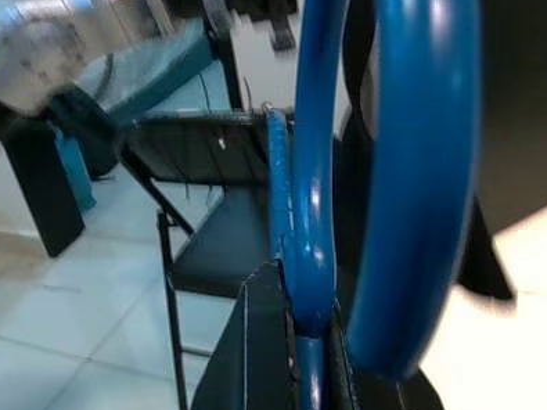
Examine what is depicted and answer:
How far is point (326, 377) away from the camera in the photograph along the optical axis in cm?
7.7

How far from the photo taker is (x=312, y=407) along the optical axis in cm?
7.4

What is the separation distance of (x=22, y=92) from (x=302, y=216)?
261 mm

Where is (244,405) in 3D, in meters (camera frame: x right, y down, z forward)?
(-0.004, 0.024, 0.068)

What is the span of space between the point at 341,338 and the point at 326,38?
48 millimetres

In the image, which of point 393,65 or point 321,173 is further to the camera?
point 321,173

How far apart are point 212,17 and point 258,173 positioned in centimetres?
61.0

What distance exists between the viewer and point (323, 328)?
0.272 feet

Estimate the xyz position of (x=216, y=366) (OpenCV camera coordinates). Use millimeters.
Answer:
(-8, 22, 78)

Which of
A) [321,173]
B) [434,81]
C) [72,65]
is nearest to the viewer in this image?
[434,81]

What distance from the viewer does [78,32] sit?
0.933 ft

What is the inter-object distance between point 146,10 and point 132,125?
63.6 cm

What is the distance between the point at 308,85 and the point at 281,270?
0.032 metres

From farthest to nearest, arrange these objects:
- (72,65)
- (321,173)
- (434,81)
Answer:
(72,65) > (321,173) > (434,81)

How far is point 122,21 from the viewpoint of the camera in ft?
0.925

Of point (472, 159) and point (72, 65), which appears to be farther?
point (72, 65)

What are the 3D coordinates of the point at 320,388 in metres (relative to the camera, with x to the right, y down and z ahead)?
(0.006, 0.025, 0.076)

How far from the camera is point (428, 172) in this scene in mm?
57

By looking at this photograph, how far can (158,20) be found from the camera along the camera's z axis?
28.3cm

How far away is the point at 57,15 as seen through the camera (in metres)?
0.280

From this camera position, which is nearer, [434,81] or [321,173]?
[434,81]

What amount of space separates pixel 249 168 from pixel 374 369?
0.824m

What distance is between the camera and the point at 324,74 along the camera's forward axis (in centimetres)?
9.5
